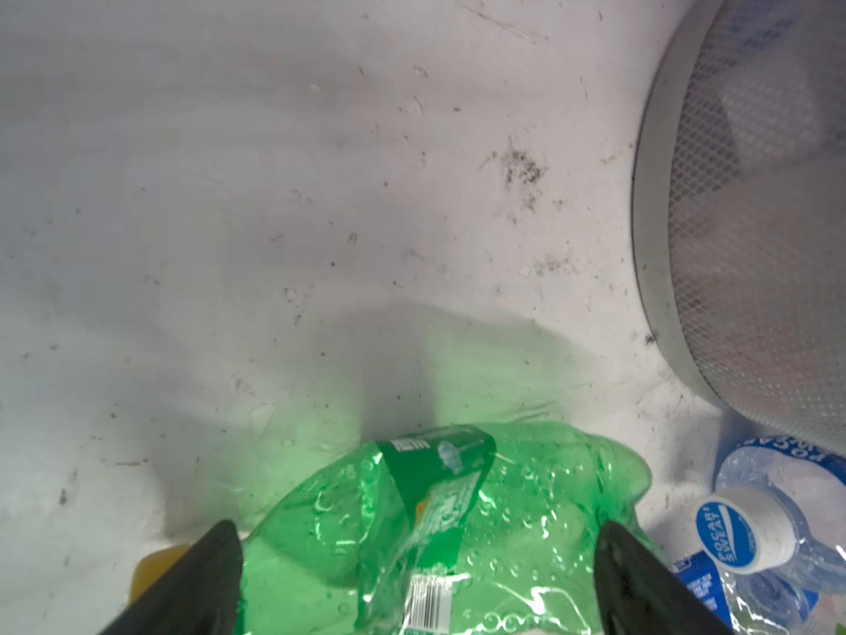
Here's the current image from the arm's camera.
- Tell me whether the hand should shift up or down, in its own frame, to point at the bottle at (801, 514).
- Down.
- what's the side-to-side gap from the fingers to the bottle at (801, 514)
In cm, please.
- 16.5 centimeters right.
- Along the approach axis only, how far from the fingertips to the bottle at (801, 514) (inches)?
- About 2.3 inches.
